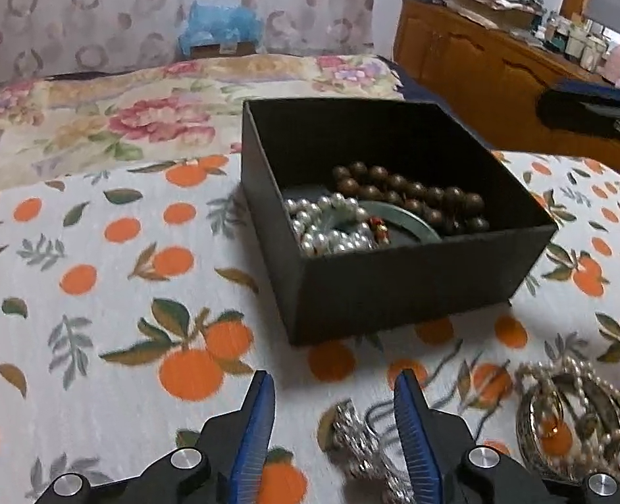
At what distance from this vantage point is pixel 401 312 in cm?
17.5

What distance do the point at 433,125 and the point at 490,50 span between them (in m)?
1.59

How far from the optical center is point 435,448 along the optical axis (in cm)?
7.9

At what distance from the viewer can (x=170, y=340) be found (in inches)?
6.59

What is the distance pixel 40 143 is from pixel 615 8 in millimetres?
2208

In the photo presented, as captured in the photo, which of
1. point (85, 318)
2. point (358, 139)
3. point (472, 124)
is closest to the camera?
point (85, 318)

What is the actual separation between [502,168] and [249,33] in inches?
72.69

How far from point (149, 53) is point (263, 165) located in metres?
1.93

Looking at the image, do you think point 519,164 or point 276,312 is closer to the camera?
point 276,312

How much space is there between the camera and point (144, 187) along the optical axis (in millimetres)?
239

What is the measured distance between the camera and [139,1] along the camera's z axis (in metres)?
1.49

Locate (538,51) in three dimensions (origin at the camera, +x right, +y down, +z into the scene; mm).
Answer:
(868, -804, 1259)

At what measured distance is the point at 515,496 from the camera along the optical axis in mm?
58

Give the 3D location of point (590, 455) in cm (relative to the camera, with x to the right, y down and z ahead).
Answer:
(13.1, 9.4, 13.9)

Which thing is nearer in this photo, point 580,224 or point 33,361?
point 33,361

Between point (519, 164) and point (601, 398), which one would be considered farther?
point (519, 164)

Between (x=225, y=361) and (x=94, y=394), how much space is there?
5.9cm

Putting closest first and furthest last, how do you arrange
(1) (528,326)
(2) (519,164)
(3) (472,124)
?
1. (1) (528,326)
2. (2) (519,164)
3. (3) (472,124)

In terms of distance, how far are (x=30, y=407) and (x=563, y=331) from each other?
0.890 ft

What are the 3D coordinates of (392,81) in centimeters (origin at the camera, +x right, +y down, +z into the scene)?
(27.0, -58.1, 126.5)

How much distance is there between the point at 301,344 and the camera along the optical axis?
172 millimetres

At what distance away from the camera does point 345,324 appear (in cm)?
16.9

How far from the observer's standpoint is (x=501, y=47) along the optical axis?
1.39m
